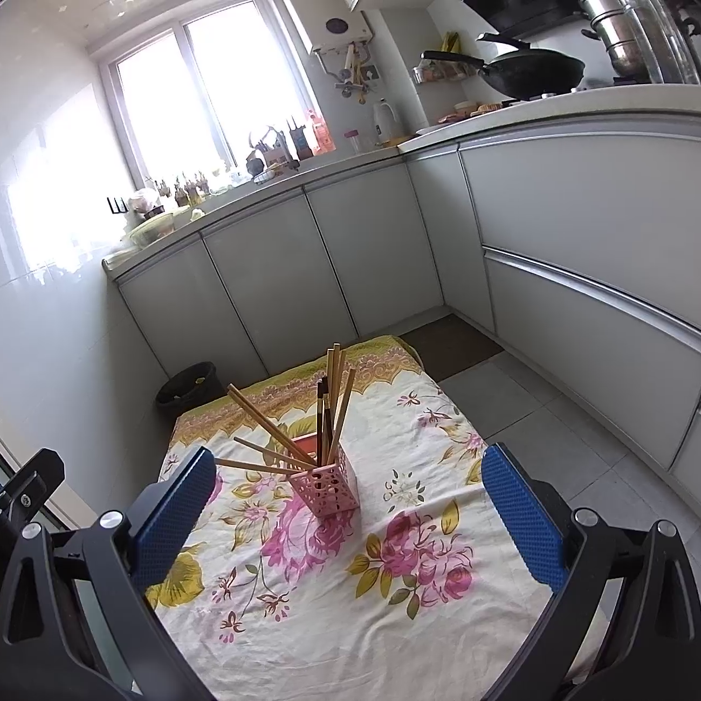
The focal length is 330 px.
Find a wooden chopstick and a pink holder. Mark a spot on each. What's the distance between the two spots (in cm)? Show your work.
Wooden chopstick: at (234, 392), depth ≈ 44.7 cm
Pink holder: at (327, 490), depth ≈ 41.8 cm
Offset in the image plane ≈ 18.3 cm
Depth offset = 44.7 - 41.8 = 2.9 cm
Straight-line distance = sqrt(offset in the image plane^2 + depth offset^2) = sqrt(18.3^2 + 2.9^2) = 18.5 cm
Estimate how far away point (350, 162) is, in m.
1.053
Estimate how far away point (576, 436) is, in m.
0.710
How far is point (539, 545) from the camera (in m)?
0.068
